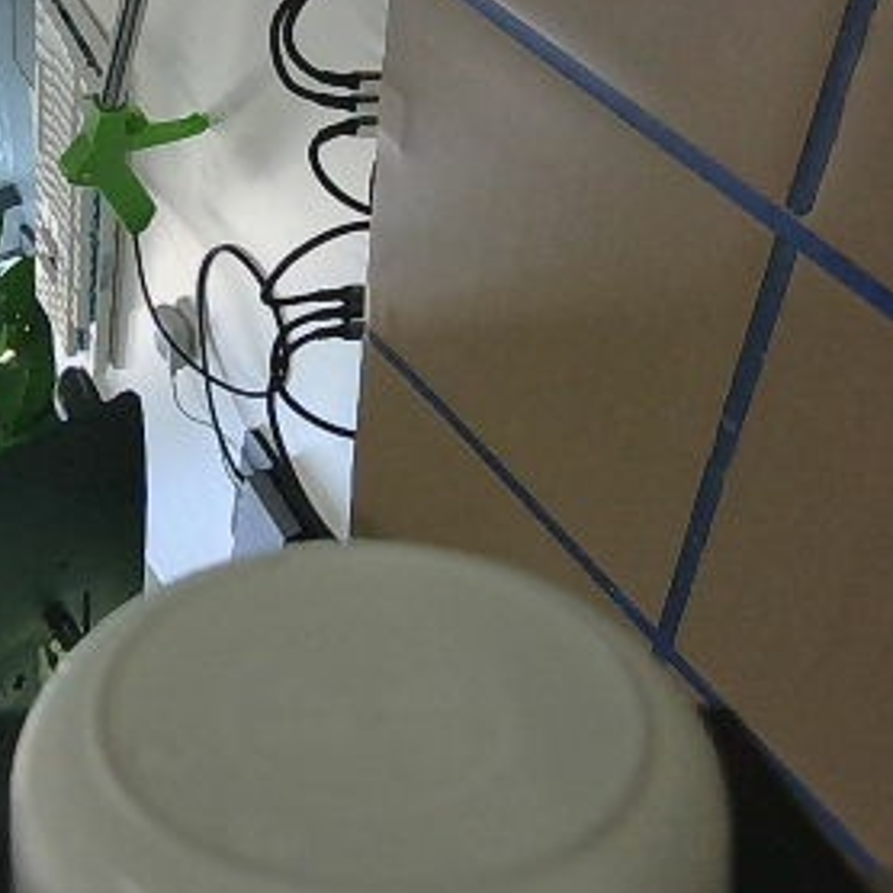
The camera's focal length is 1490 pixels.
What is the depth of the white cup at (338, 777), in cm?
12.1
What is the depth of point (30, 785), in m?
0.120
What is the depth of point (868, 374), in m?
0.506
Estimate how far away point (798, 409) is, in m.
0.542
